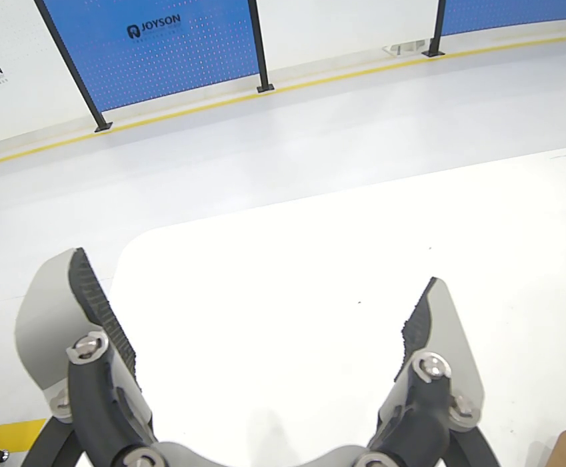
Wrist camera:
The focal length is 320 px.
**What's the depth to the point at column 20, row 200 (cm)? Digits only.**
204.2

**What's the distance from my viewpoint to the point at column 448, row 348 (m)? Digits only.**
0.092

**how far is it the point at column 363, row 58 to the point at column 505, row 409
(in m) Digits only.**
3.036

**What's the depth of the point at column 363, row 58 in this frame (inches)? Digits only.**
109.8

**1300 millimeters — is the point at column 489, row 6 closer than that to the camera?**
no

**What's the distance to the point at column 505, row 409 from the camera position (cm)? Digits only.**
24.0

